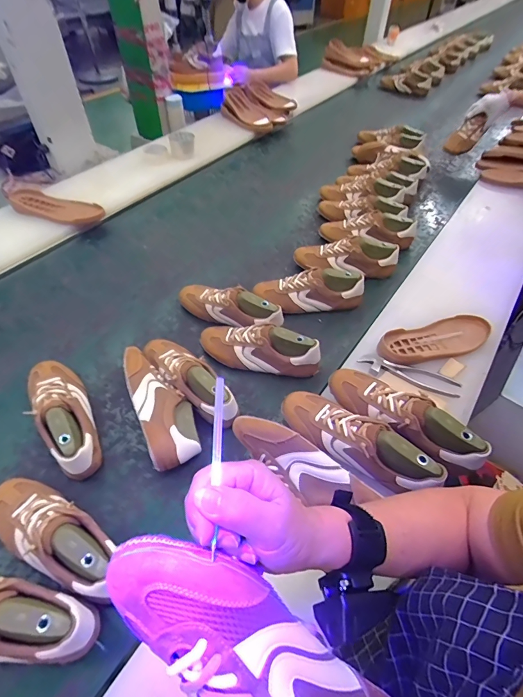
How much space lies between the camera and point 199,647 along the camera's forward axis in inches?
8.49

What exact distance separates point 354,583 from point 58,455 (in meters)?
0.51

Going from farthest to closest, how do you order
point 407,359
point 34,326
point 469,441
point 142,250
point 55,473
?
point 142,250 → point 34,326 → point 407,359 → point 55,473 → point 469,441

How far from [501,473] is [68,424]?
0.94m

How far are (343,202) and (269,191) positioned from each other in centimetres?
33.8

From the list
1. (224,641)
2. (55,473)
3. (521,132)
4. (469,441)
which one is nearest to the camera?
(224,641)

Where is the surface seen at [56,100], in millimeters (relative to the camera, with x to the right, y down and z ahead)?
(-640, -773, 1125)

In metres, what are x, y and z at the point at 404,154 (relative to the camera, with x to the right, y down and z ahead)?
(0.512, -0.695, 1.291)

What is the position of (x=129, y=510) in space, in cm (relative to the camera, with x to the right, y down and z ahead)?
(-22.2, 27.3, 60.8)

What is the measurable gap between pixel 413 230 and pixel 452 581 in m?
0.98

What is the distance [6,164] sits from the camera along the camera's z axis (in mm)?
1248

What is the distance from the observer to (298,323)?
874 millimetres

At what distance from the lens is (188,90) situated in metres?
1.78

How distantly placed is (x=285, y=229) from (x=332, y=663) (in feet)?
3.56

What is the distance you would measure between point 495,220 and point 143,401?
3.926ft

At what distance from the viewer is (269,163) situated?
147.2 cm

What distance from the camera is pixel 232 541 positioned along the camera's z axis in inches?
9.54

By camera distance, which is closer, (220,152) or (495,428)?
(495,428)

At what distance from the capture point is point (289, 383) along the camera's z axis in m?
0.78

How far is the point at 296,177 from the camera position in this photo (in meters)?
1.41

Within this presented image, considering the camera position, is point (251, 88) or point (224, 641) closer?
point (224, 641)

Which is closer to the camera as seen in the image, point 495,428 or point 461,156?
point 495,428

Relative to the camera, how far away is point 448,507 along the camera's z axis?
13.61 inches
